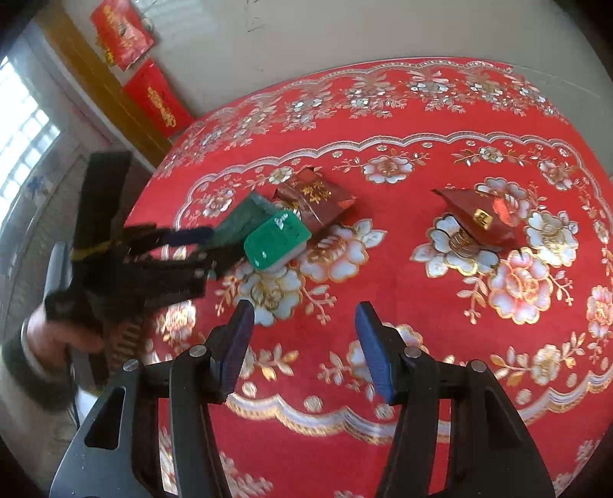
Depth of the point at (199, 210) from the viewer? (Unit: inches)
The estimated depth of the point at (199, 210) from the camera is 11.3 in.

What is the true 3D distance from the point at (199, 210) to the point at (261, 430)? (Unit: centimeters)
The Euclidean distance from the point at (199, 210) to the point at (261, 430) measures 26.3 cm.

